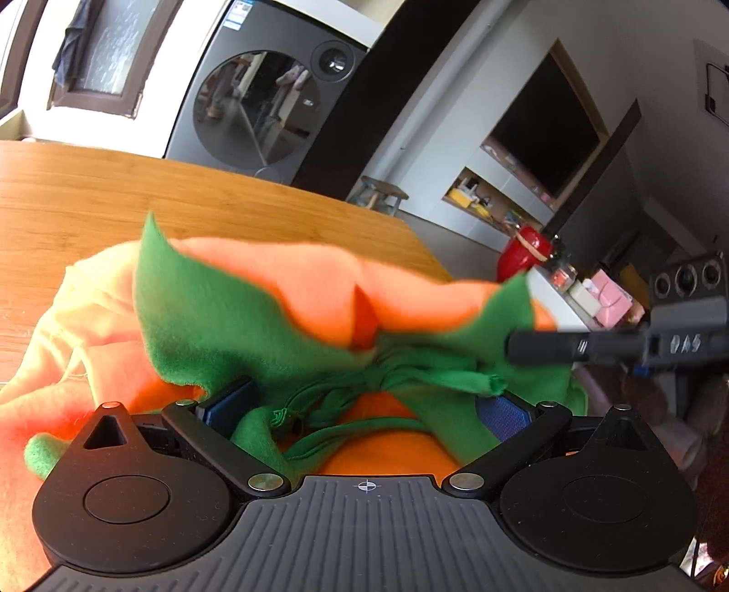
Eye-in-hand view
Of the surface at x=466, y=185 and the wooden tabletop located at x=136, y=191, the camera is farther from the surface at x=466, y=185.
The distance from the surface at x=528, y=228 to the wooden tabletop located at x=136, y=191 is 2.21 m.
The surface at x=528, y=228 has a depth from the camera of 2.00 m.
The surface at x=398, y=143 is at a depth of 2.19 m.
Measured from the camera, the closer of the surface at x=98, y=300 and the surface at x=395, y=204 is the surface at x=98, y=300.
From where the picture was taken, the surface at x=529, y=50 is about 1.95 m away.
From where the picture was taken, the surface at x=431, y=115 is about 2.14 m away.
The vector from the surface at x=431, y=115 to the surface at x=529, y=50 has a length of 1.15 m.
